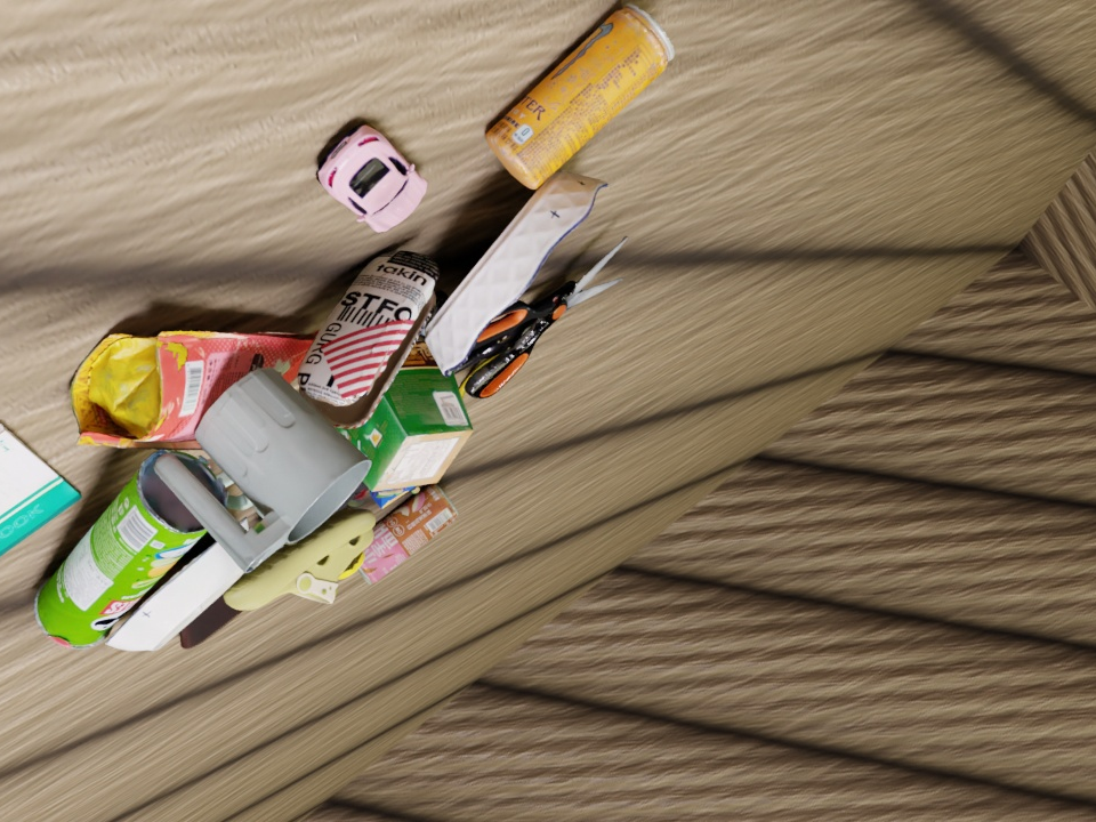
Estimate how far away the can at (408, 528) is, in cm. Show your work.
Opposite edges: (361, 573), (452, 503)
Physical span parallel to the image plane ≈ 14.7 cm
Apparent span = sqrt((452 - 361)^2 + (573 - 503)^2) = 115 px
Focal length ≈ 1050 px
Depth = focal length * physical span / apparent span = 1050 * 14.7 / 115 = 134.2 cm
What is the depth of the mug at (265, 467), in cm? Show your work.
Opposite edges: (210, 534), (326, 418)
Physical span parallel to the image plane ≈ 11.8 cm
Apparent span = sqrt((326 - 210)^2 + (534 - 418)^2) = 164 px
Depth = focal length * physical span / apparent span = 1050 * 11.8 / 164 = 75.5 cm
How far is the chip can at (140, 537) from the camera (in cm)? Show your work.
Opposite edges: (203, 463), (56, 641)
Physical span parallel to the image plane ≈ 18.2 cm
Apparent span = sqrt((203 - 56)^2 + (641 - 463)^2) = 231 px
Depth = focal length * physical span / apparent span = 1050 * 18.2 / 231 = 82.7 cm
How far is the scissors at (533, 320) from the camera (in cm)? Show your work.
Opposite edges: (462, 384), (626, 238)
Physical span parallel to the image plane ≈ 22.6 cm
Apparent span = sqrt((626 - 462)^2 + (384 - 238)^2) = 220 px
Depth = focal length * physical span / apparent span = 1050 * 22.6 / 220 = 107.9 cm
